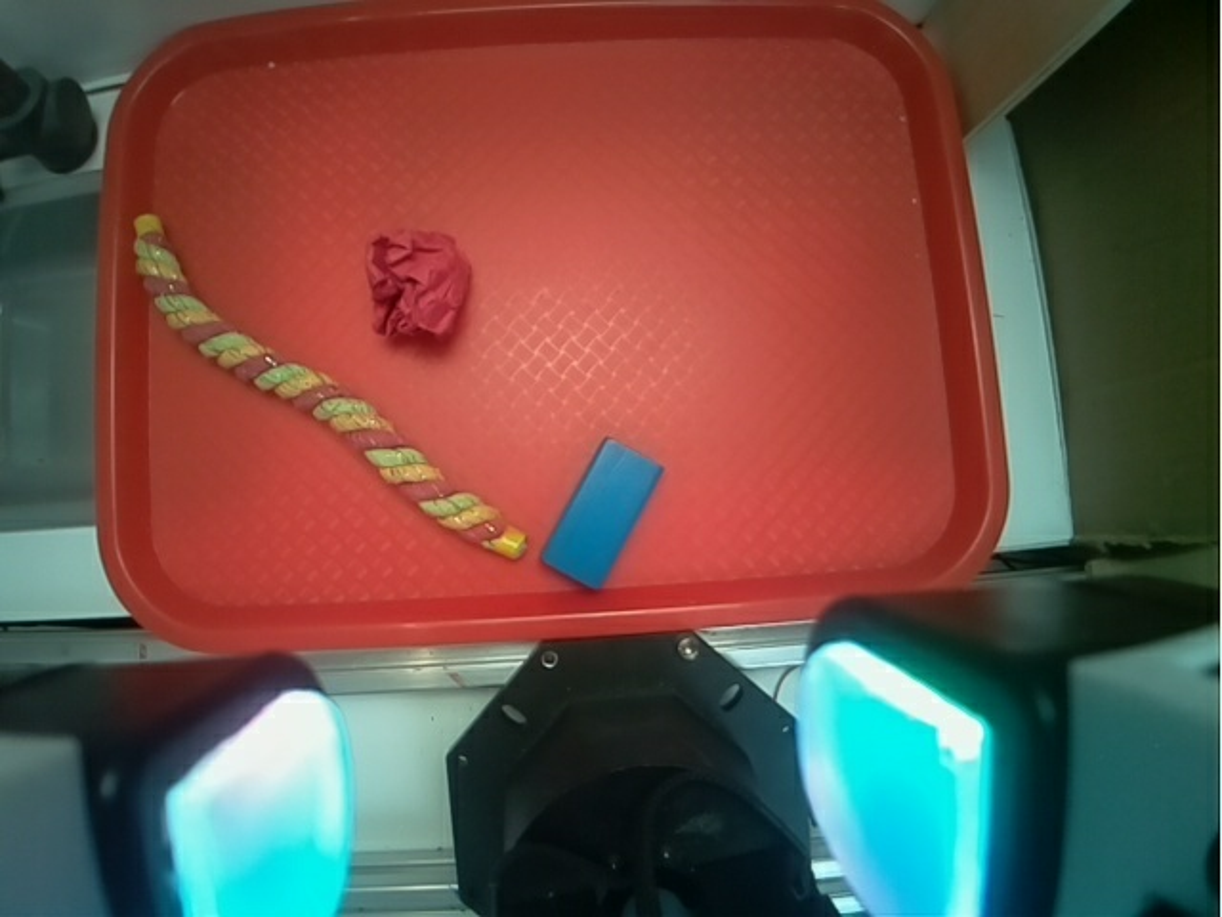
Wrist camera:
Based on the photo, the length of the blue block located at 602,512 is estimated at 2.4 inches.
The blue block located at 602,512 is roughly 1.2 inches across.
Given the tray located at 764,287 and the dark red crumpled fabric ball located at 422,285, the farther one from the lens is the tray.
